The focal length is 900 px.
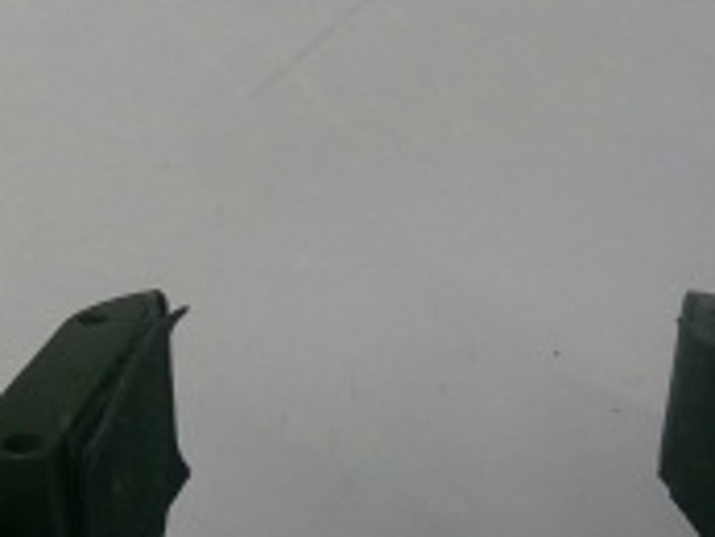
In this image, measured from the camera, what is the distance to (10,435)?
70 mm

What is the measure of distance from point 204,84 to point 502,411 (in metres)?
0.123

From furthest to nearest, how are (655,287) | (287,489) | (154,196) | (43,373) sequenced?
(154,196) > (655,287) > (287,489) > (43,373)

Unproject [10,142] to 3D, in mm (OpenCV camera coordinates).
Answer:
(-84, -30, 219)

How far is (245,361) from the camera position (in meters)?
0.161

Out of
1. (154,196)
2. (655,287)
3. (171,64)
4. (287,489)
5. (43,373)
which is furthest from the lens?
(171,64)

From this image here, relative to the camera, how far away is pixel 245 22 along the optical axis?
247 millimetres

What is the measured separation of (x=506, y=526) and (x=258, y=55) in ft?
0.477

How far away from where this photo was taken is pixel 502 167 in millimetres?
190

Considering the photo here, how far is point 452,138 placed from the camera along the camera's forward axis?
0.200m

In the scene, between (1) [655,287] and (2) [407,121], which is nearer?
(1) [655,287]

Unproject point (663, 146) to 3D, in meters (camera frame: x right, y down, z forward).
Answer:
(0.063, -0.025, 0.189)

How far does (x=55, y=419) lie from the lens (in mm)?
72

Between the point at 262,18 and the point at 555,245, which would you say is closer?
the point at 555,245

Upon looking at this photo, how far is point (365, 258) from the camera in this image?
0.576 feet

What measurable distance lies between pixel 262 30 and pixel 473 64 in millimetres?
59

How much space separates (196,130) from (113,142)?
20 mm

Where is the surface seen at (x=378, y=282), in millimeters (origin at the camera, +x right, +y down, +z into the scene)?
(4, 3, 171)

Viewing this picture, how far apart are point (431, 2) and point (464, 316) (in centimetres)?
11.1

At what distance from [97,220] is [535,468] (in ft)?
0.357

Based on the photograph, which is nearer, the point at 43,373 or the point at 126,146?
the point at 43,373

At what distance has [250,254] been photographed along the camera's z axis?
0.181 metres

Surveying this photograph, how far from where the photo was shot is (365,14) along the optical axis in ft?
0.790
